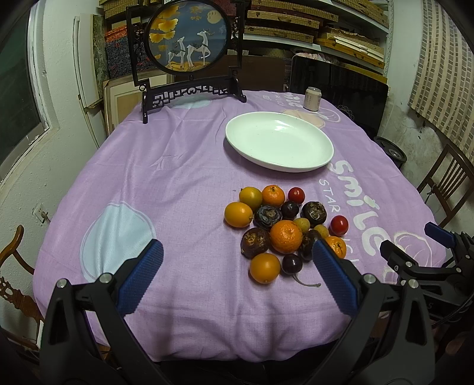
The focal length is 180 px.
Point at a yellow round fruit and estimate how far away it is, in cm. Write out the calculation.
Pixel: (237, 214)
Edge pixels: (224, 214), (252, 214)
Size in pixels = 252 - 224 = 28 px
Physical size ~ 3.9 cm
Depth = focal length * physical size / size in pixels = 180 * 3.9 / 28 = 25.1 cm
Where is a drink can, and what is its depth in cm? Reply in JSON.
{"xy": [313, 94], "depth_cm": 58.1}
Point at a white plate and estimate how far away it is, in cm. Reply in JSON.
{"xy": [280, 142], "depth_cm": 42.1}
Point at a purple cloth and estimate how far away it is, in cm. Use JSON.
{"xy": [165, 178], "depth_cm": 32.2}
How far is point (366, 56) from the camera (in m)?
0.920
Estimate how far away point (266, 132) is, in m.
0.454
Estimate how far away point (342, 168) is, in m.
0.370
